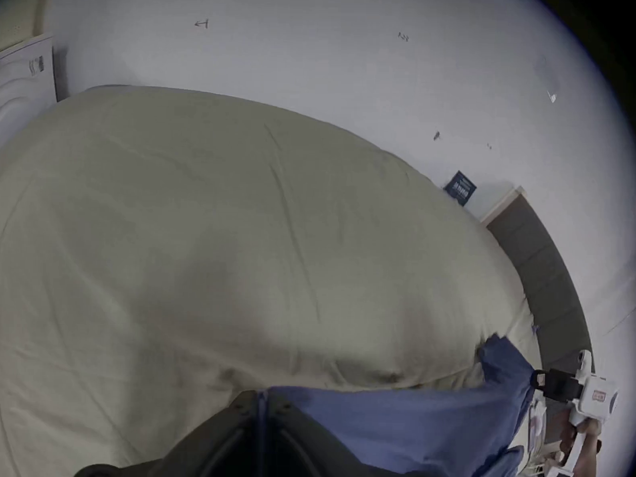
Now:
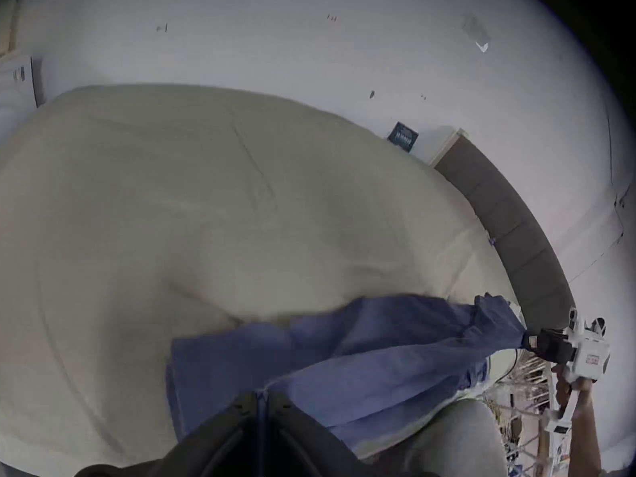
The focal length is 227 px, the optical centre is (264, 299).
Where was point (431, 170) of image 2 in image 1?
[485, 232]
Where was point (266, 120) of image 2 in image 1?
[319, 164]
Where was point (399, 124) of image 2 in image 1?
[459, 173]
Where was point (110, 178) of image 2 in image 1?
[80, 271]
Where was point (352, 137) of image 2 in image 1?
[415, 192]
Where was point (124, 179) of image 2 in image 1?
[97, 279]
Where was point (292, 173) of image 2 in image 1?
[351, 276]
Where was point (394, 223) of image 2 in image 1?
[456, 346]
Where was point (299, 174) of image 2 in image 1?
[359, 279]
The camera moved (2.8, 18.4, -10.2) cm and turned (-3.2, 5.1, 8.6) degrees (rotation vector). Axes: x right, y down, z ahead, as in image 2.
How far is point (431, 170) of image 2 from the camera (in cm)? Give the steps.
Match in image 1: (485, 232)
Lens distortion: too large to triangulate
Estimated depth ≈ 86.7 cm
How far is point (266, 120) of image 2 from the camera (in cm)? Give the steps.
Match in image 1: (319, 164)
Lens distortion: too large to triangulate
Estimated depth ≈ 51.2 cm
